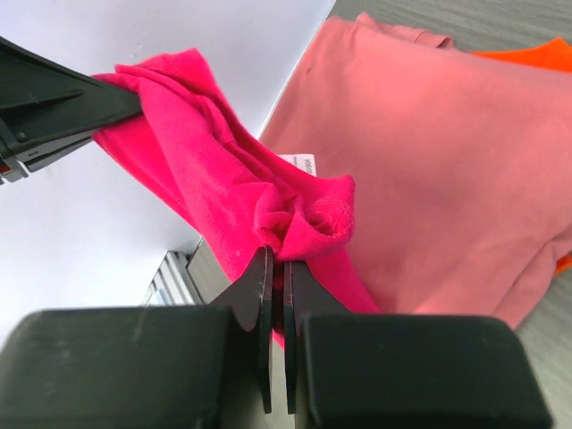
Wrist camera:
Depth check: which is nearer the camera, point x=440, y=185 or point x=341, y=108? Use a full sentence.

Checking point x=440, y=185 against point x=341, y=108, the one with less depth is point x=440, y=185.

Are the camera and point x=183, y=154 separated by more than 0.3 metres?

no

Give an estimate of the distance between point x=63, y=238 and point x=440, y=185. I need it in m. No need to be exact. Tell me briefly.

Between point x=63, y=238 and point x=440, y=185, the distance is 0.50 metres.

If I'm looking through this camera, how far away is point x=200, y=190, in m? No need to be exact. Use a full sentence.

The distance from the camera to point x=200, y=190 comes out to 0.17 metres.

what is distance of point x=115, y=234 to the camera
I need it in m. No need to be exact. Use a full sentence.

Relative to the camera, point x=115, y=234 sits at a depth of 0.54 metres.

